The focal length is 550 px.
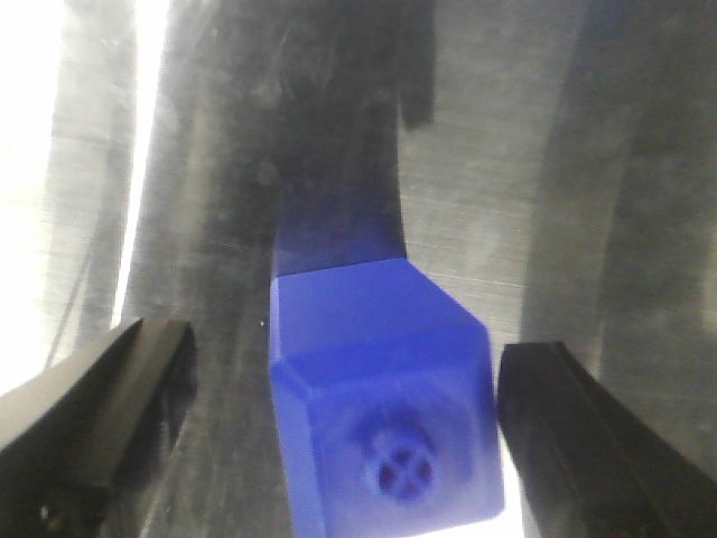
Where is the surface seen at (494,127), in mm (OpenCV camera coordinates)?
(45, -35, 166)

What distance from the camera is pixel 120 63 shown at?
0.492 feet

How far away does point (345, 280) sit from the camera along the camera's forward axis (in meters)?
0.153

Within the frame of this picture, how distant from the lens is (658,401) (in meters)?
0.190

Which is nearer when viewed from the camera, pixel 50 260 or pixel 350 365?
pixel 350 365

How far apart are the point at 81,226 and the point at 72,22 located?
5.4 centimetres

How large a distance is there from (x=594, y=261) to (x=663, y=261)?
0.079ft

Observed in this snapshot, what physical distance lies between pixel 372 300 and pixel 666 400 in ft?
0.407

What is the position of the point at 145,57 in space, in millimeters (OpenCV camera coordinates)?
(-53, -50, 150)

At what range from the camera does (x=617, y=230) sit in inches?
6.96

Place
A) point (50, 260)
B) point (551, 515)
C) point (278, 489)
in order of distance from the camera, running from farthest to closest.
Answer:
point (278, 489) > point (50, 260) > point (551, 515)

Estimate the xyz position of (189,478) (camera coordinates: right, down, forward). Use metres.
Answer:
(-0.049, 0.074, 0.179)

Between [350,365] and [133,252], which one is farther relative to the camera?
[133,252]

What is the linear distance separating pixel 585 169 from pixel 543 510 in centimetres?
11.3

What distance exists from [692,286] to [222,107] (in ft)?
0.523

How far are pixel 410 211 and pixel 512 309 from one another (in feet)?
0.151

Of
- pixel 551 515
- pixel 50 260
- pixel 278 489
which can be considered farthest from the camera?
pixel 278 489

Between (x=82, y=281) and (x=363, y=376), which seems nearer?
(x=363, y=376)

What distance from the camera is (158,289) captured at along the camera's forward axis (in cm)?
16.3

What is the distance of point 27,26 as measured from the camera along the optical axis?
0.478ft

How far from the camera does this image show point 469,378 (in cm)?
10.2

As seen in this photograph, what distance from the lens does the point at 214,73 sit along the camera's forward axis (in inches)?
6.07

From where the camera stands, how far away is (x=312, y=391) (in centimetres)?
9.7
